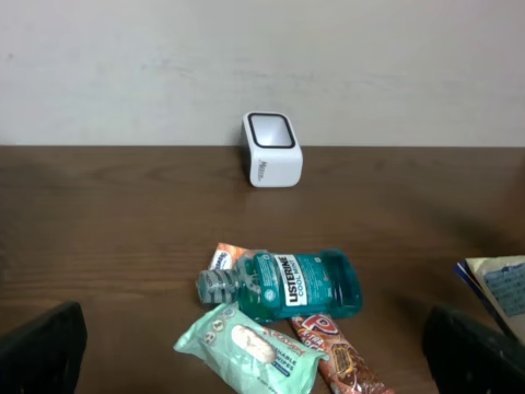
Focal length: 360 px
Are the gripper fingertips closer than 100mm to the green packet? True or false? -> False
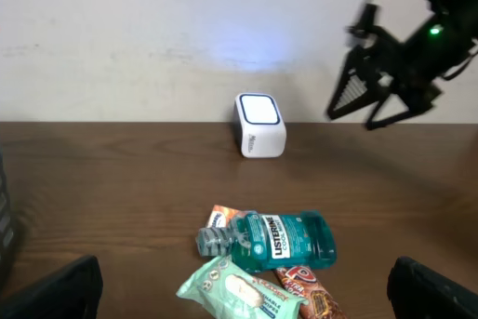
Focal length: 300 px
Are the gripper fingertips closer than 300mm to the green packet? True or false? -> True
